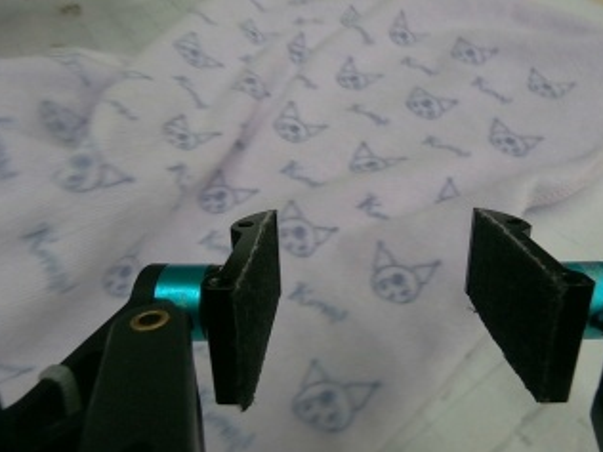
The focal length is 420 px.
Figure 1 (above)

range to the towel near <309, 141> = 230 mm
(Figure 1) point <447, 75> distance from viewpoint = 255 mm
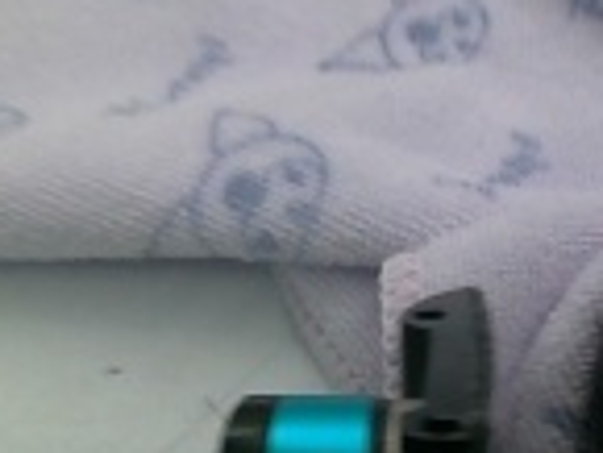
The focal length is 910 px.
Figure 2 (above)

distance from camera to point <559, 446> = 93 mm
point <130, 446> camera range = 133 mm
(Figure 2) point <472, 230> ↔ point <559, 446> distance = 34 mm
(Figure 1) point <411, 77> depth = 257 mm
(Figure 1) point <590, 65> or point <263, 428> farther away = point <590, 65>
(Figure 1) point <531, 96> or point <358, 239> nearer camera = point <358, 239>
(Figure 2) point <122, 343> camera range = 142 mm
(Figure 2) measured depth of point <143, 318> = 144 mm
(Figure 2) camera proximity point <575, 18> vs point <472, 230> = point <472, 230>
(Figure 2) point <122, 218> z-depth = 140 mm
